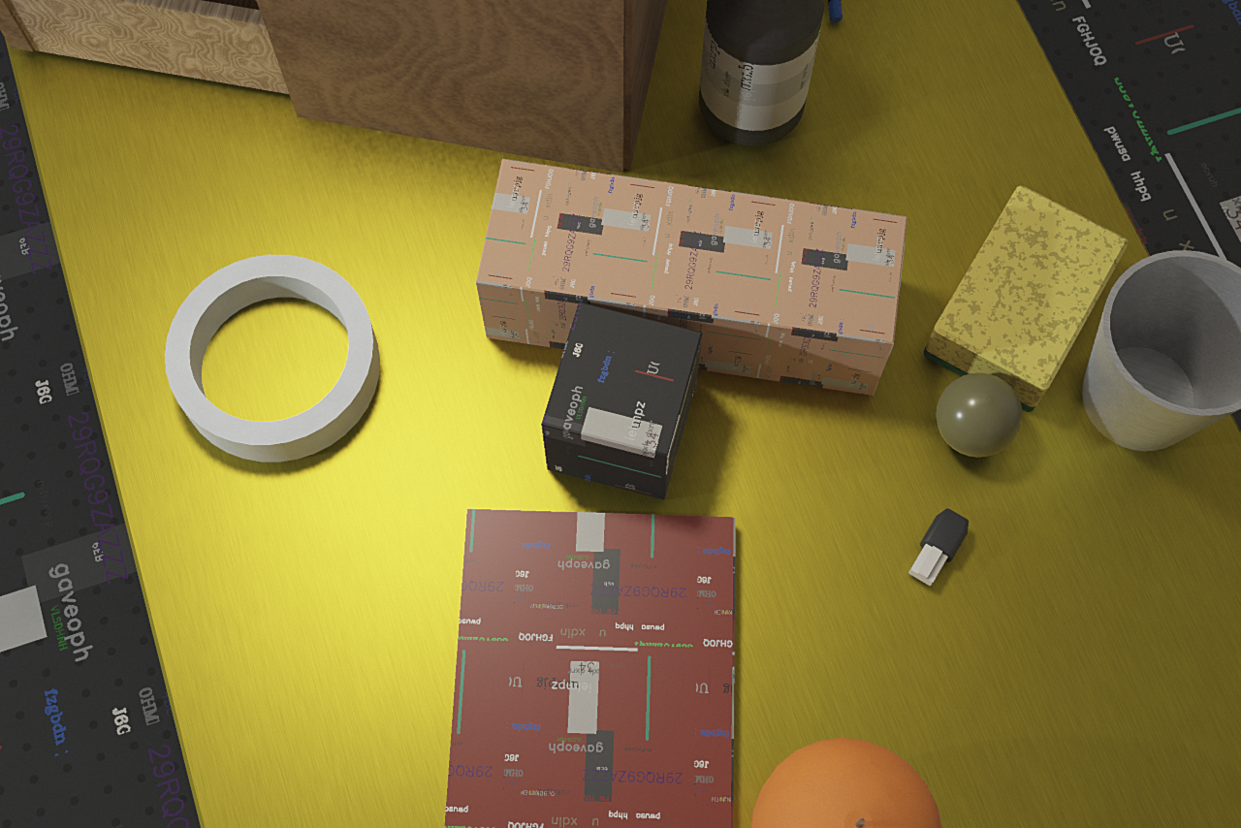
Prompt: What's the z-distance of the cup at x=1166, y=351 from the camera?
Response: 78.7 centimeters

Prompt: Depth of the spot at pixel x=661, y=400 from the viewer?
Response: 71.6 centimeters

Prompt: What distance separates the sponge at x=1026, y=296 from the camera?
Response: 76.9 centimeters

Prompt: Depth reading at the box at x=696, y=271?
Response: 73.8 centimeters

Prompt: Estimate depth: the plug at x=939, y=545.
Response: 74.6 centimeters

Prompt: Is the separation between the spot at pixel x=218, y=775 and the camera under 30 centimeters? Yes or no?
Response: no

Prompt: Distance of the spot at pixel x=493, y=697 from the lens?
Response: 72.1 centimeters

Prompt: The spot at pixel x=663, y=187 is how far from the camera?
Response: 75.4 centimeters

